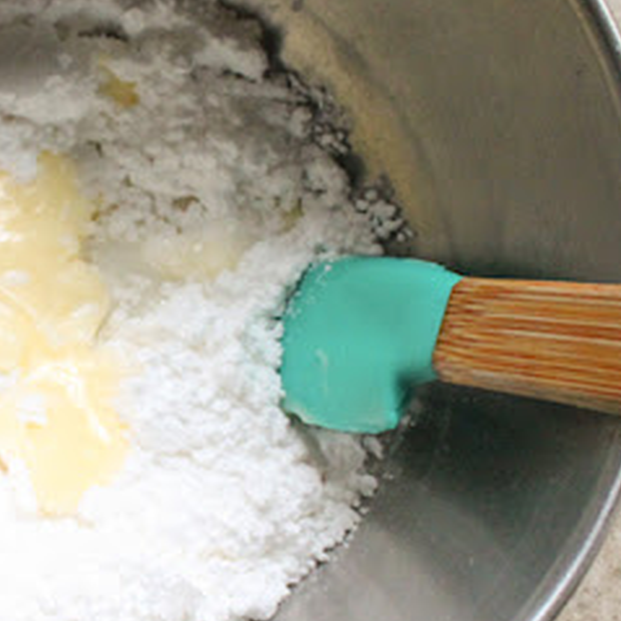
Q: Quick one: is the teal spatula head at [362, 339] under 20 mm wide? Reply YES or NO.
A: NO
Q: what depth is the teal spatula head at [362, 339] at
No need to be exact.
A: 345 mm
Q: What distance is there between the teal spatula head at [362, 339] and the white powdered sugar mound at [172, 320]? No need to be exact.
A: 44 mm
